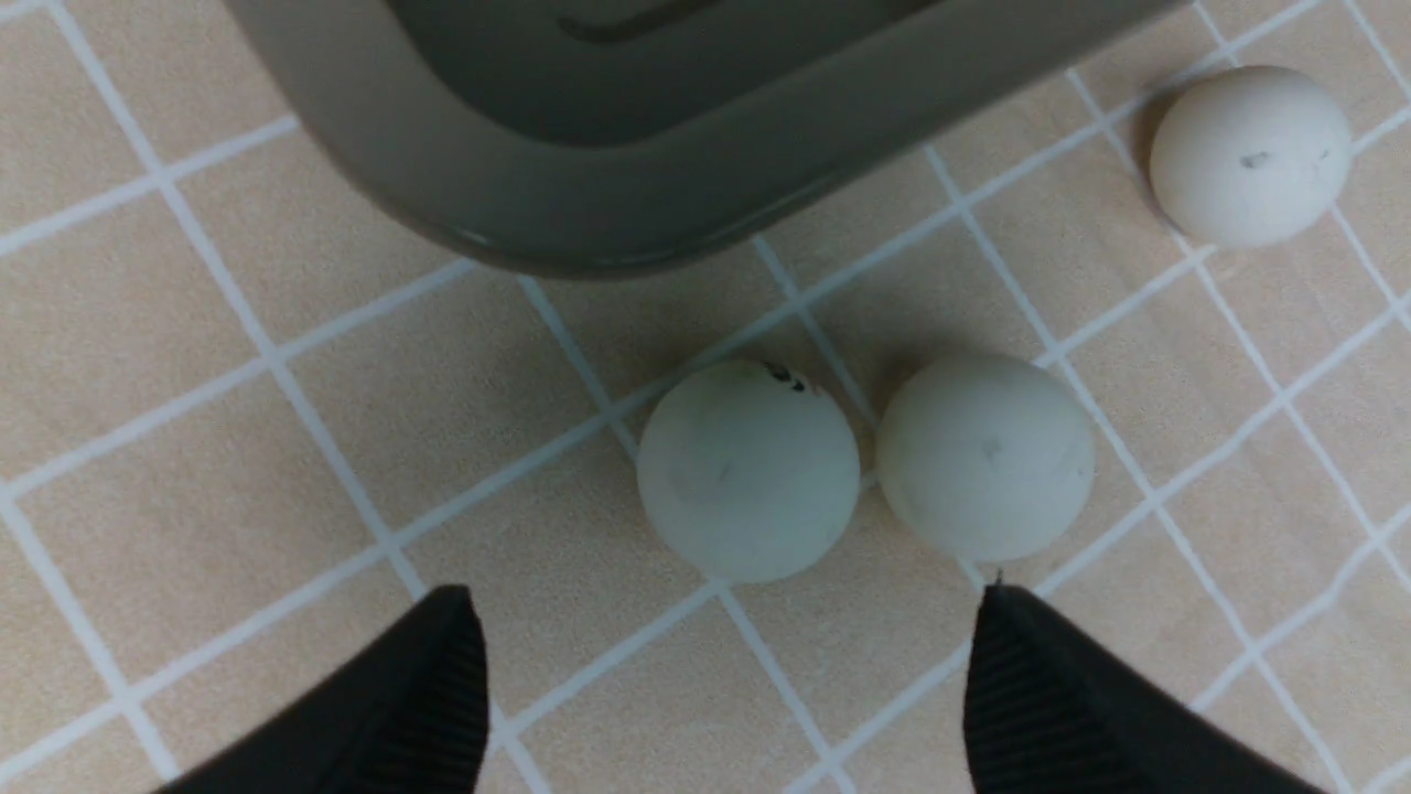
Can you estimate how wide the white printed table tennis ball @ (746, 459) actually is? 1.6 in
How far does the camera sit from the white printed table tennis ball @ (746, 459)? 6.6 in
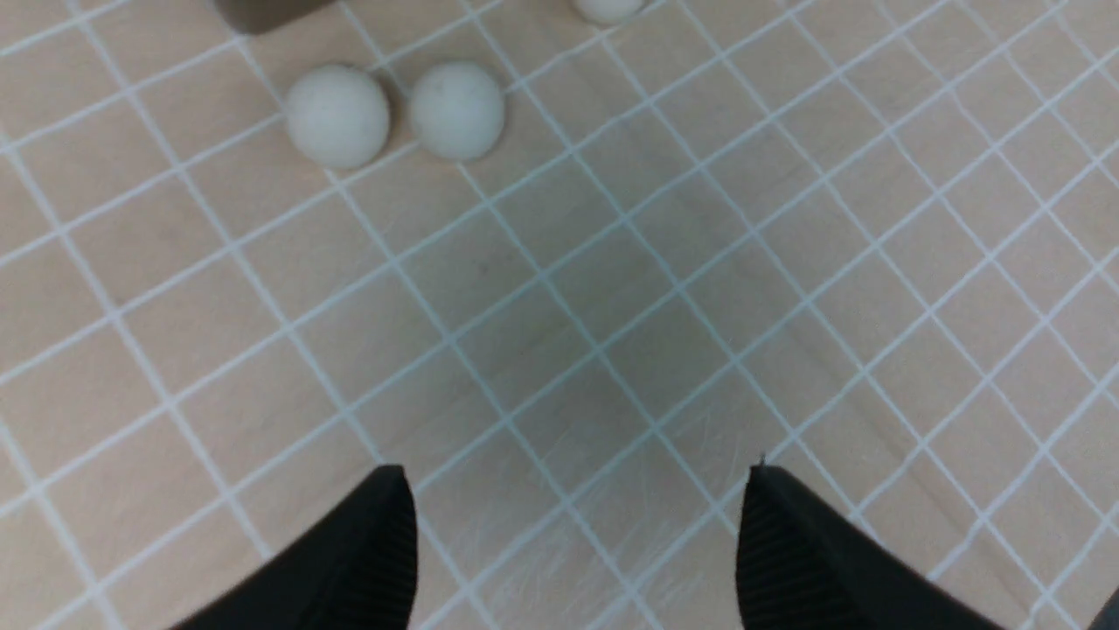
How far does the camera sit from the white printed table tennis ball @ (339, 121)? 11.9 in
